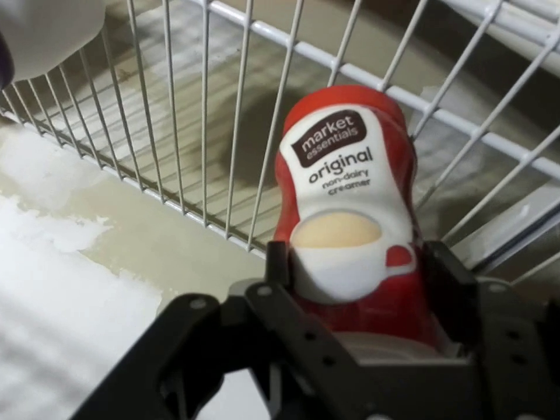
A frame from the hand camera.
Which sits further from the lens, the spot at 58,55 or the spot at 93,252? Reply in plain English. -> Of the two, the spot at 93,252 and the spot at 58,55, the farther is the spot at 93,252.
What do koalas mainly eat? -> Koalas mainly eat eucalyptus leaves.
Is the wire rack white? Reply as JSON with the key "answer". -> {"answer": "yes"}
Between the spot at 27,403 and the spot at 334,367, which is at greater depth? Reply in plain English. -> Comparing the spot at 334,367 and the spot at 27,403, the more distant object is the spot at 27,403.
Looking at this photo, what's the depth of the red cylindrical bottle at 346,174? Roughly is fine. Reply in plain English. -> From where the picture was taken, the red cylindrical bottle at 346,174 is about 17 centimeters away.
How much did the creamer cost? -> I can't tell its price from the photo.
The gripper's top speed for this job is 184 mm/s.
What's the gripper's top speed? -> The gripper's top speed is 184 mm/s.
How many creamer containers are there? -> Just one.
